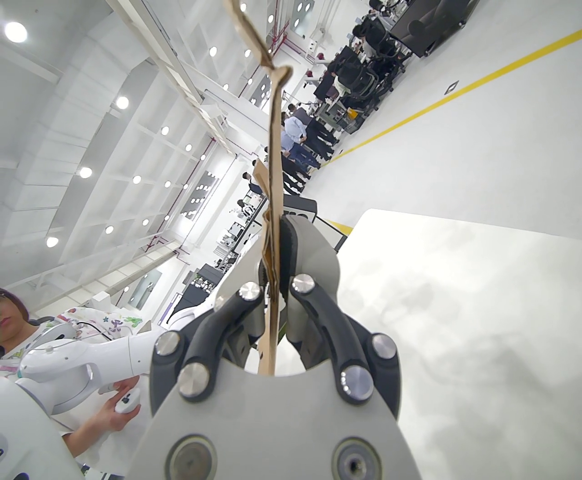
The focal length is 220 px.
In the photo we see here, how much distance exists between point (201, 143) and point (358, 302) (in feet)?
24.610

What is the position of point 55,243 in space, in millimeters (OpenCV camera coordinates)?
(-4688, 364, 4021)

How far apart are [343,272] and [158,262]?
712.6cm

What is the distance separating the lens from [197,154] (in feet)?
22.371

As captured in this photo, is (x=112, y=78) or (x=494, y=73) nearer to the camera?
(x=494, y=73)

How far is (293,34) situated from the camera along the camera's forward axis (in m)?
5.886

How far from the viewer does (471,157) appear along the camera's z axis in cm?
120.3

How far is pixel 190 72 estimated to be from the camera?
180.74 inches

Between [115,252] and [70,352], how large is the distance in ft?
21.846

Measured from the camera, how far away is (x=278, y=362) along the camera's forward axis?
653 mm

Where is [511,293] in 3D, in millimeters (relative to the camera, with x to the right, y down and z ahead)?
(269, 81, 235)

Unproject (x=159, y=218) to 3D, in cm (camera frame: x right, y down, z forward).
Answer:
(-406.2, -24.4, 678.7)

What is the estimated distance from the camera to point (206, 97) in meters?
5.022

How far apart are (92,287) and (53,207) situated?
228.2cm

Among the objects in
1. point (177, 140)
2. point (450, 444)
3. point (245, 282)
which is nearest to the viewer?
point (245, 282)

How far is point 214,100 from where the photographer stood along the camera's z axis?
5035 millimetres

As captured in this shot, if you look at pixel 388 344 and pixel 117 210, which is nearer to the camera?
pixel 388 344

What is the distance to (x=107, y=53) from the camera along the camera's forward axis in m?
3.281

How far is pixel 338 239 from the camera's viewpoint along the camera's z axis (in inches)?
55.09

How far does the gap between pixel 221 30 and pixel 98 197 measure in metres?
4.655

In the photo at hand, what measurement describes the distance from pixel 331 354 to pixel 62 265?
21.539 feet

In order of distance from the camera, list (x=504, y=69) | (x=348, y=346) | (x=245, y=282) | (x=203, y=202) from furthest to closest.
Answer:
(x=203, y=202), (x=504, y=69), (x=245, y=282), (x=348, y=346)

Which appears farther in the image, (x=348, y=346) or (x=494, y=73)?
(x=494, y=73)
